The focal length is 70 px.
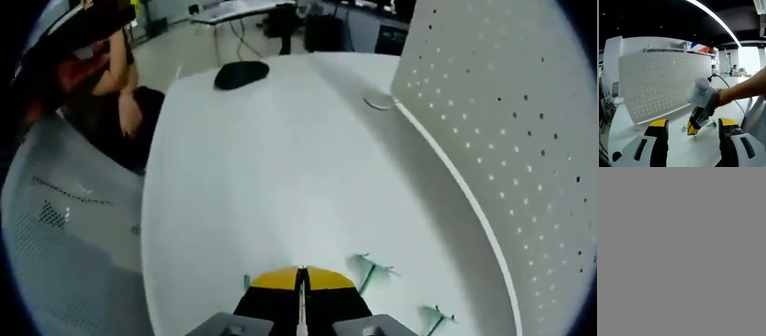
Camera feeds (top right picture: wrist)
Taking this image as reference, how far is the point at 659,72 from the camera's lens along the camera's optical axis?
1.270ft

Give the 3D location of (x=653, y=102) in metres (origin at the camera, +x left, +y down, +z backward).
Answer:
(0.162, 0.103, -0.381)

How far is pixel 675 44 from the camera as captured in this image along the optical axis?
3.049 meters

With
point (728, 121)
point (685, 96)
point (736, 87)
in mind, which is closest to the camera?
point (728, 121)

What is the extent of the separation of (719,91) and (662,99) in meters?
0.319

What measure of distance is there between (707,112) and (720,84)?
3.321 feet

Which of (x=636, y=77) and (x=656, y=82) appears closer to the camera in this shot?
(x=636, y=77)

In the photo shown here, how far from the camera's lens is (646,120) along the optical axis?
0.354 m

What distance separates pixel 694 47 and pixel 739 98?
4120mm

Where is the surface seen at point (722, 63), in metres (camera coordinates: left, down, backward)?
(-2.825, -1.460, -4.684)

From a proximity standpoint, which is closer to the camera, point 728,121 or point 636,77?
point 728,121

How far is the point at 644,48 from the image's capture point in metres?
2.312

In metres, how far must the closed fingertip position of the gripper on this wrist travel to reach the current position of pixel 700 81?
0.077

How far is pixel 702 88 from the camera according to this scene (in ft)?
0.527

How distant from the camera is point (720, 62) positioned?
4.782 meters

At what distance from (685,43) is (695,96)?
3094 mm

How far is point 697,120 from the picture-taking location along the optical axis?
0.205m

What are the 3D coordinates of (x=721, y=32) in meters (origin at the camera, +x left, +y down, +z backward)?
(-1.751, -2.486, -2.554)

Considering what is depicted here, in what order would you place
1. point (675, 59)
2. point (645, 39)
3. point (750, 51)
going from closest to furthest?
point (675, 59) → point (645, 39) → point (750, 51)

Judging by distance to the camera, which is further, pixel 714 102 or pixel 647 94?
pixel 647 94

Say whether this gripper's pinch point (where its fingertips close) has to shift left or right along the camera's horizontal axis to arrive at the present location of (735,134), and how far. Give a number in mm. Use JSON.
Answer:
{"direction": "right", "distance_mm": 44}

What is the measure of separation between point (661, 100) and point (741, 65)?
5.399 metres

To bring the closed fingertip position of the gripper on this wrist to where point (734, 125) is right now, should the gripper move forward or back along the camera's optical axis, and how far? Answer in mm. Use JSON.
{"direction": "back", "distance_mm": 52}

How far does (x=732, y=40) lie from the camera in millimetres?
3270

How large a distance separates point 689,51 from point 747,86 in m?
3.142

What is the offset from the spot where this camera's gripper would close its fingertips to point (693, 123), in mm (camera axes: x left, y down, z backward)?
(-19, 77, -93)

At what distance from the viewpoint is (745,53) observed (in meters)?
3.299
